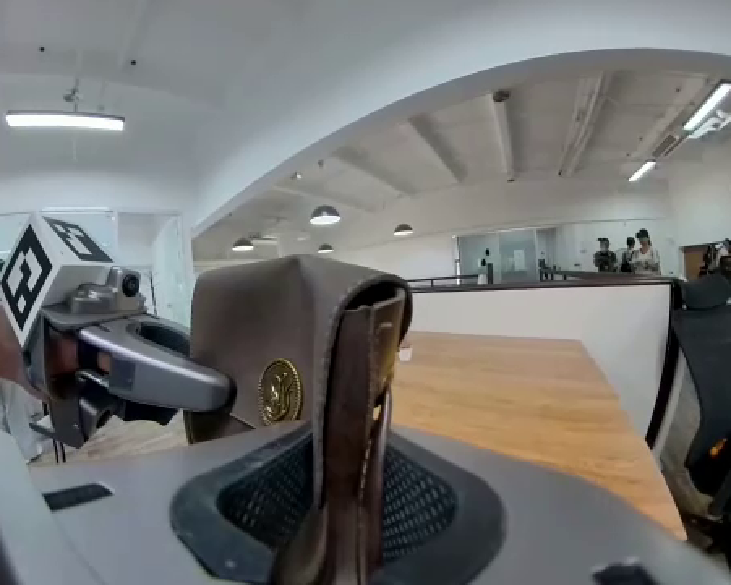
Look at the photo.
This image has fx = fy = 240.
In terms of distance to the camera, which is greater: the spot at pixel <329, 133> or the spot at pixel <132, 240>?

spot at pixel <132, 240>

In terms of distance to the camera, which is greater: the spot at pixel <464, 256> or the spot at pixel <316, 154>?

spot at pixel <464, 256>

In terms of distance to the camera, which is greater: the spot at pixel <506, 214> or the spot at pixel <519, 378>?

spot at pixel <506, 214>

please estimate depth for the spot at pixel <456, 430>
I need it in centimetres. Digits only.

46

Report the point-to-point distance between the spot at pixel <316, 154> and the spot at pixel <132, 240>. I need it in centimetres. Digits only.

361

